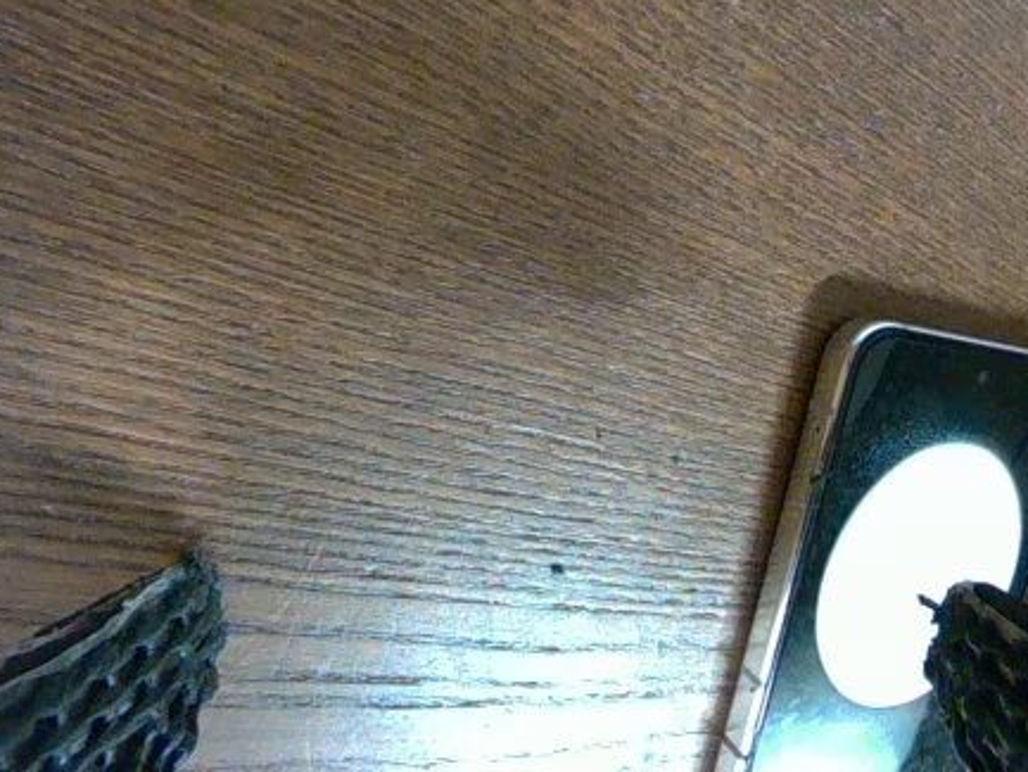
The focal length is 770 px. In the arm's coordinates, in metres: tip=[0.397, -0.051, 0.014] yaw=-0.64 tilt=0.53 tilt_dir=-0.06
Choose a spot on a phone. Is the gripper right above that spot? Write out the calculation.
Phone: at (941, 426)
Spot straight below the gripper: (508, 534)
Offset right in the image ≈ 0.084 m
Offset up in the image ≈ 0.009 m
Image right, in the arm's axes = (cos(yaw), sin(yaw)) = (cos(-0.64), sin(-0.64)) = (0.802, -0.597)
Image up, in the arm's axes = (-sin(yaw), cos(yaw)) = (0.597, 0.802)
Move = offset right * image right + offset up * image up = 0.084 * (0.802, -0.597) + 0.009 * (0.597, 0.802) = (0.073, -0.043) m
Target = tip + move = (0.397, -0.051) + (0.073, -0.043) = (0.470, -0.094) m
Length of the move = sqrt(0.073^2 + (-0.043)^2) = 0.085 m
Lined up (within 0.02 m)? 0.085 >= 0.02, so no
